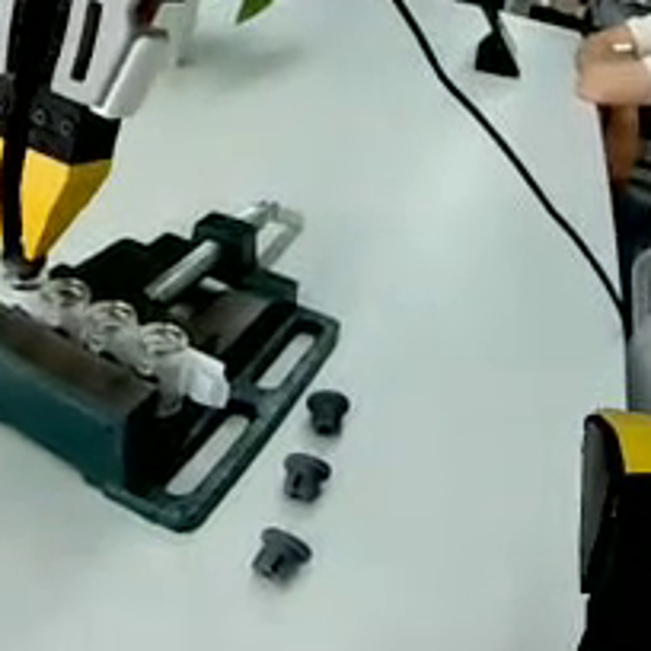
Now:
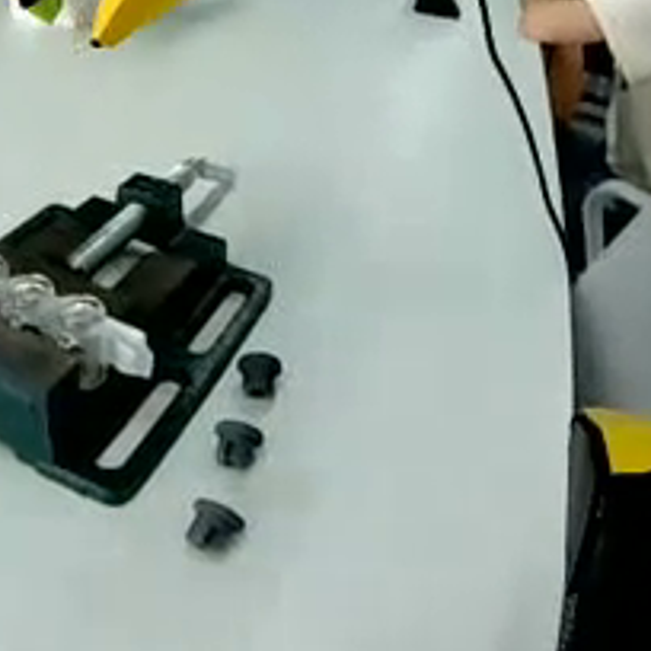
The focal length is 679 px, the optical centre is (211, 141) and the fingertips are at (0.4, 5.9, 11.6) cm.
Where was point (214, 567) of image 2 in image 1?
[279, 595]
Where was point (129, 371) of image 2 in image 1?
[204, 402]
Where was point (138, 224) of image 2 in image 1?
[213, 262]
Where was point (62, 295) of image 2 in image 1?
[143, 323]
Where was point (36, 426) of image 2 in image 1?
[110, 450]
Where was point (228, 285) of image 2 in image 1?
[297, 325]
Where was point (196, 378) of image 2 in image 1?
[265, 412]
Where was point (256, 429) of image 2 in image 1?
[325, 463]
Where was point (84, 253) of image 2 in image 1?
[161, 286]
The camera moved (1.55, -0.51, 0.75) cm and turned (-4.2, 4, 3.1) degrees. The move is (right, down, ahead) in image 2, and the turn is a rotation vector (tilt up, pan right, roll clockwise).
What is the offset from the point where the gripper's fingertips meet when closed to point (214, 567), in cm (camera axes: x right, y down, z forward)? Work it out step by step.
Same point in image 1: (279, 595)
Lens distortion: too large to triangulate
Depth by eye ≈ 19.7 cm
Right of the camera ≈ 0.1 cm
Down from the camera ≈ 14.4 cm
From the fingertips = (right, down, depth) − fingertips = (0.1, 14.4, 19.7) − (0.4, 5.9, 11.6) = (-0.3, 8.5, 8.1) cm
Between the fingers? no
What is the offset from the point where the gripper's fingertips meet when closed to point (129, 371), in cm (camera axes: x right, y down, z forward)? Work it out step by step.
Same point in image 1: (204, 402)
Lens distortion: too large to triangulate
Depth by eye ≈ 24.1 cm
Right of the camera ≈ -3.0 cm
Down from the camera ≈ 8.6 cm
From the fingertips = (right, down, depth) − fingertips = (-3.0, 8.6, 24.1) − (0.4, 5.9, 11.6) = (-3.4, 2.7, 12.5) cm
Between the fingers? no
